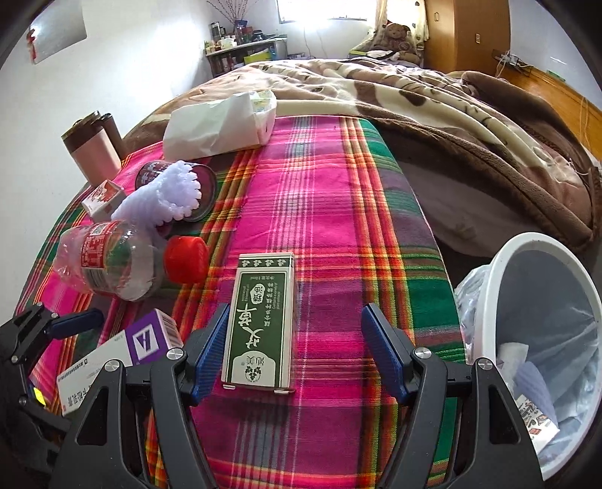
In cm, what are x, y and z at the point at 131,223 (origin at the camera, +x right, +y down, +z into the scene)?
(-10.9, -1.7, 12.6)

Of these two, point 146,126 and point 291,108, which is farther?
point 146,126

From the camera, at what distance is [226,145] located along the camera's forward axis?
0.236 meters

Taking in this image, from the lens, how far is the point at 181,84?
138.6 cm

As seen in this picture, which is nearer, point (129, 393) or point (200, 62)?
point (129, 393)

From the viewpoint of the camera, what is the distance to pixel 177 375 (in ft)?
0.213

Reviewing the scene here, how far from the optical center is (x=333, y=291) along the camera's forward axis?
13.9 centimetres

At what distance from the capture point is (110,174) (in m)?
0.300

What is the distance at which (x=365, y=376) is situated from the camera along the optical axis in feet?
0.349

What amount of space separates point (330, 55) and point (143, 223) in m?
2.576

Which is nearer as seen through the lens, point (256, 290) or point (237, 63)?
point (256, 290)

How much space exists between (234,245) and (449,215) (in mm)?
400

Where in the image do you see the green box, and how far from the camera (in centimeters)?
(262, 324), 10.2 centimeters

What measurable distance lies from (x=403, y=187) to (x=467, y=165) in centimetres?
24.2

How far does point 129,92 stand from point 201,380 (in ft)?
5.662

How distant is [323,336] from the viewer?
4.86 inches

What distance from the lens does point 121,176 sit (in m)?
0.294

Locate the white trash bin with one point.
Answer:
(527, 297)

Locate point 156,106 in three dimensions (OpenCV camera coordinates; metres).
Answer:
(-1.010, -1.049, 1.224)
